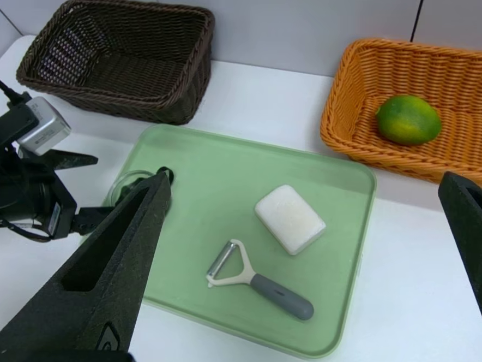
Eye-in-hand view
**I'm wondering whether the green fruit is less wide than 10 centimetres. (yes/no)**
yes

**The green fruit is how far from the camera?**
45.5 centimetres

